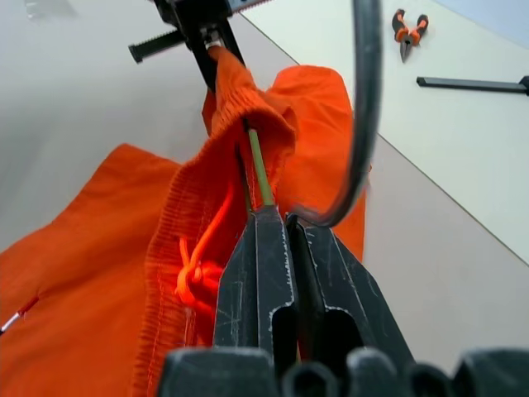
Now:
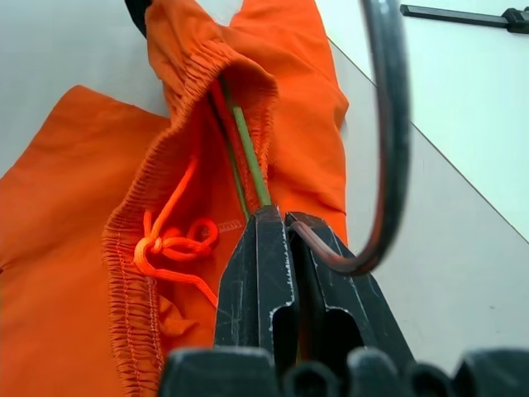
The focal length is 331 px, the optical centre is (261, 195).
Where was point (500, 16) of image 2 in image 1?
[518, 83]
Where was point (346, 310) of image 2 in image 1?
on the gripper
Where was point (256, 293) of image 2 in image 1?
on the gripper
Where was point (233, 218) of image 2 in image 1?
hidden
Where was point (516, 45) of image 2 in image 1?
out of view
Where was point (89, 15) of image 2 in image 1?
[140, 91]
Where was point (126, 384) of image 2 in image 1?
out of view
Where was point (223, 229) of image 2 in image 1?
hidden
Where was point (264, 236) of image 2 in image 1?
on the gripper
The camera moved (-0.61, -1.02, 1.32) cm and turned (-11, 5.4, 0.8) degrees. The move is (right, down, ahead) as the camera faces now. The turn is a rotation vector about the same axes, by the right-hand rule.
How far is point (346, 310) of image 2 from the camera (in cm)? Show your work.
In image 1: it moves with the camera, so can't triangulate
Depth ≈ 5.9 cm
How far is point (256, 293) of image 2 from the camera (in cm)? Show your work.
In image 1: it moves with the camera, so can't triangulate
Depth ≈ 6.2 cm
